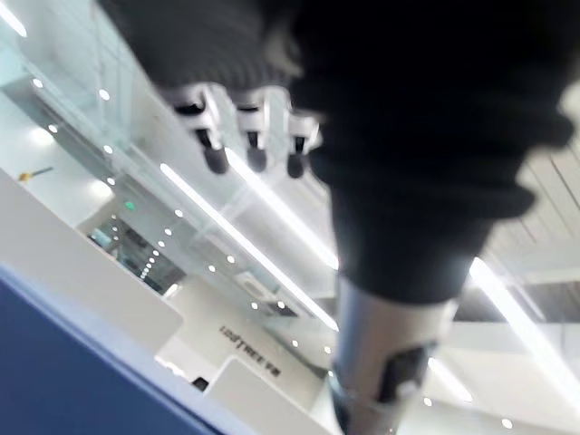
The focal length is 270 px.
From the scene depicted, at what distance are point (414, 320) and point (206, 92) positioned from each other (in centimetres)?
14.0

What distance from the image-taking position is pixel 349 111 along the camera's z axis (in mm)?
90

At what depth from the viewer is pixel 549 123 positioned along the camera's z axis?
7.4cm

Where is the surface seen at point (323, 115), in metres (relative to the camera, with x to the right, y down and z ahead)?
(0.009, -0.039, 0.100)

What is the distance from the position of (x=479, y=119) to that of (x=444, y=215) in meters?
0.041

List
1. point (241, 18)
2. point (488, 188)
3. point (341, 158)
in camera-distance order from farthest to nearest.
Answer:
point (241, 18) → point (341, 158) → point (488, 188)

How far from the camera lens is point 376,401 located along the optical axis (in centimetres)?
14.0

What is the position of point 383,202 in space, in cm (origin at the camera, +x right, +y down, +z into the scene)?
(2.7, -0.6, 8.6)

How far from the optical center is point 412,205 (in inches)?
3.26

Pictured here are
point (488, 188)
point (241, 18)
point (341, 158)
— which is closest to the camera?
point (488, 188)

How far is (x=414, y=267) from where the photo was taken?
0.285ft

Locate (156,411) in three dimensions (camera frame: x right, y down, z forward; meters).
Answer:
(-0.072, 0.097, 0.140)

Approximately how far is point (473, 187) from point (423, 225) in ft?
0.055

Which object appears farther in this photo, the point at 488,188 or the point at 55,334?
the point at 55,334

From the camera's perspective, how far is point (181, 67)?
107 millimetres

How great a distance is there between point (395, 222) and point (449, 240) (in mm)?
16

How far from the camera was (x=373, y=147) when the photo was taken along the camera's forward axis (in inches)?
3.72

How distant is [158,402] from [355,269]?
0.422 feet

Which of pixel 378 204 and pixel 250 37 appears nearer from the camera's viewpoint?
pixel 378 204

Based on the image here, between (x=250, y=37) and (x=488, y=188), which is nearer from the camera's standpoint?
(x=488, y=188)

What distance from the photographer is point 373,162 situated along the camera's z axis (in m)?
0.087

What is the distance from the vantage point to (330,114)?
0.093 metres

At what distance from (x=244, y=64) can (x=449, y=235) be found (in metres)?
0.095
